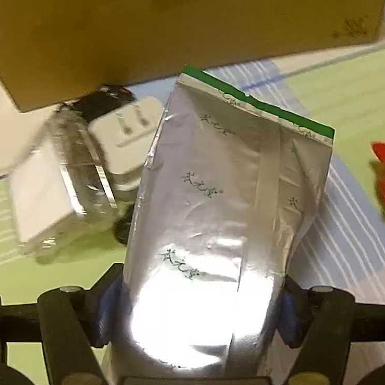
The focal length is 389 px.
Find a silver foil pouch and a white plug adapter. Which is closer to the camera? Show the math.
Silver foil pouch: pixel (228, 206), depth ≈ 13.4 cm
White plug adapter: pixel (124, 138), depth ≈ 25.2 cm
Compare the depths: 13.4 < 25.2
Answer: silver foil pouch
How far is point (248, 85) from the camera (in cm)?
30.5
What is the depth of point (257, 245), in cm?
12.9
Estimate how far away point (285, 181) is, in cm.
14.4
